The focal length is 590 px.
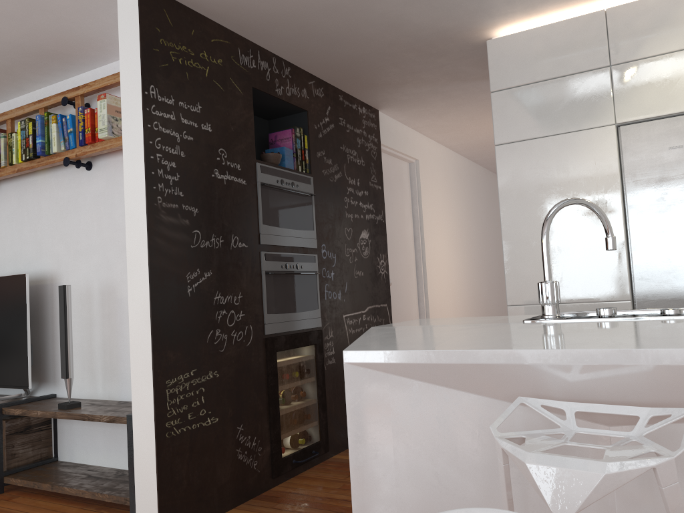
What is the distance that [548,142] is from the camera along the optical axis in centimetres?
324

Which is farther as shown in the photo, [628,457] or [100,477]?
[100,477]

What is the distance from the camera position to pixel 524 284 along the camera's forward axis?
10.8 feet

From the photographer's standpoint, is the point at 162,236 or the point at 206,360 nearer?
the point at 162,236

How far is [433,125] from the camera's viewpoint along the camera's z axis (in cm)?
538

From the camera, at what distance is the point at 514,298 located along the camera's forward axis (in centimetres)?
331

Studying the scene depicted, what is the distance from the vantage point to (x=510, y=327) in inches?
70.9

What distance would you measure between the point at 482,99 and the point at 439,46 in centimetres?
119

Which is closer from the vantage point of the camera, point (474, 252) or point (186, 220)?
point (186, 220)

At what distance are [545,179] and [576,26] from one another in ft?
2.72

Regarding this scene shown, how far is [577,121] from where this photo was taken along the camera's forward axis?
3.17 meters

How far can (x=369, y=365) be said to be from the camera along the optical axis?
1.61m

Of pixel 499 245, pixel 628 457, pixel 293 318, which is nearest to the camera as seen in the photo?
pixel 628 457

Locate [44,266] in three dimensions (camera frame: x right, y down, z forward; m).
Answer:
(-1.94, 0.06, 3.86)

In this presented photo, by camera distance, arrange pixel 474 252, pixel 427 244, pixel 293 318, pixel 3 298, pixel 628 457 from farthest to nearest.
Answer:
pixel 474 252, pixel 427 244, pixel 3 298, pixel 293 318, pixel 628 457

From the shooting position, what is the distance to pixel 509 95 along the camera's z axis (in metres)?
3.35

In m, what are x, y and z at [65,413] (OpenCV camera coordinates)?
(-1.48, 0.84, 3.17)

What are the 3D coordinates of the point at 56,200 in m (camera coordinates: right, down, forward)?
(-1.84, -0.36, 3.81)

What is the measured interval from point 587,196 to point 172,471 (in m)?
2.46

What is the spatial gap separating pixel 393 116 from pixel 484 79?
0.98 m

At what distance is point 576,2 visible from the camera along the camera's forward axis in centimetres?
316

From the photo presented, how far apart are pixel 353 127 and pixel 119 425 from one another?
2.57 metres

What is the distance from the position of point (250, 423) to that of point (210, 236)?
1005mm
